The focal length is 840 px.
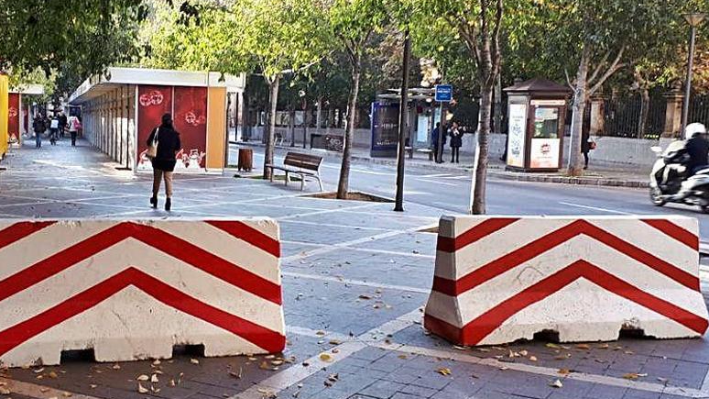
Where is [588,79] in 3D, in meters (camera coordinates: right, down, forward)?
(8.47, -4.34, 30.52)

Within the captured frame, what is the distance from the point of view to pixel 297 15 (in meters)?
18.6

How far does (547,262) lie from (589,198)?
15021mm

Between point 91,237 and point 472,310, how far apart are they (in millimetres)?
2882

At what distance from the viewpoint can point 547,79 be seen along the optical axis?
32.8m

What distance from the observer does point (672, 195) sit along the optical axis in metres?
18.8

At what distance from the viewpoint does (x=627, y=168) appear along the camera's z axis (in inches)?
1279

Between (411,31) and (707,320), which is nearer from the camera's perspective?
(707,320)

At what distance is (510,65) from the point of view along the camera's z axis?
33636 millimetres

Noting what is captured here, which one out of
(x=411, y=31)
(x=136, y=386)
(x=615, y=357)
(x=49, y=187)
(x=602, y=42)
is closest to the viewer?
(x=136, y=386)

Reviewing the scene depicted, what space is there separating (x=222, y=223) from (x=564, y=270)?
9.12 feet

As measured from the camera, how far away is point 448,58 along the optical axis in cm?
3051

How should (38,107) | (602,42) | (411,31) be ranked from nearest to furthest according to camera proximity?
(411,31), (602,42), (38,107)

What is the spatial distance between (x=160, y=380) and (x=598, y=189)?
20904mm

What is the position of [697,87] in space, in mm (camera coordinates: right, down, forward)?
(13087, -4264, 32257)

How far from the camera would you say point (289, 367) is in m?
5.77

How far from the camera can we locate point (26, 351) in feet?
18.2

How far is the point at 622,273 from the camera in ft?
22.8

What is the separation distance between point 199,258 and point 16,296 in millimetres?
1258

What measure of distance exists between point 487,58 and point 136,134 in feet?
45.0

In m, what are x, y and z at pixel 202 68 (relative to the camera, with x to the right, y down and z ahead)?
(-4.35, -3.76, 23.97)

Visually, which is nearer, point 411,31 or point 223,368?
point 223,368

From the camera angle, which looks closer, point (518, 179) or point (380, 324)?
point (380, 324)
